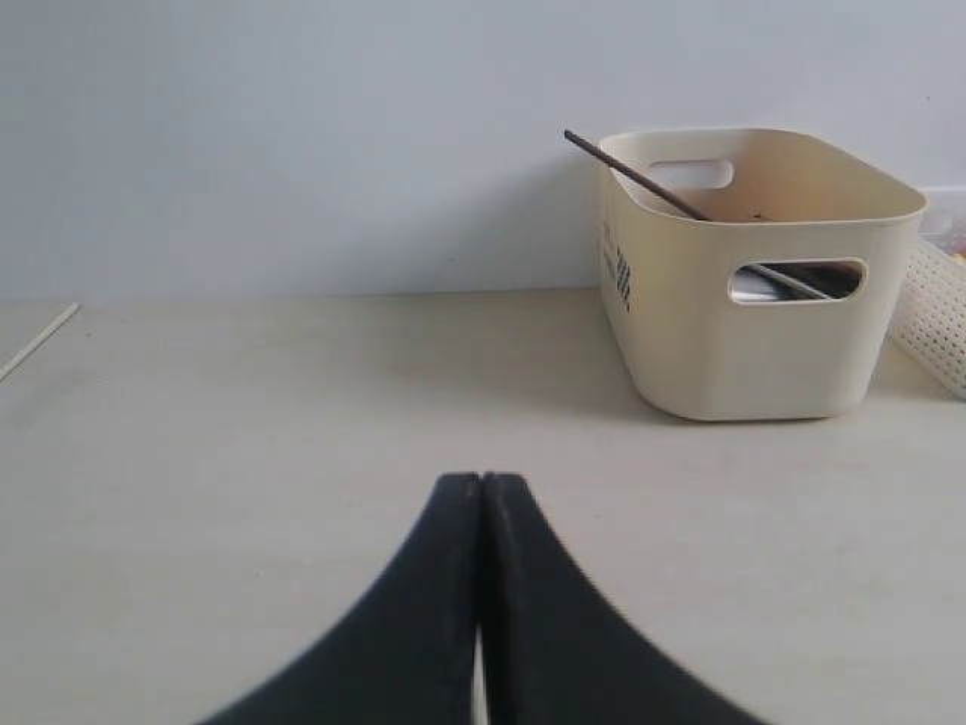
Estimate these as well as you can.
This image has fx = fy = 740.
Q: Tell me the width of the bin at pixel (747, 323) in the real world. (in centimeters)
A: It's about 22.3 centimeters across.
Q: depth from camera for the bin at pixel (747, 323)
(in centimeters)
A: Roughly 46.0 centimeters from the viewpoint.
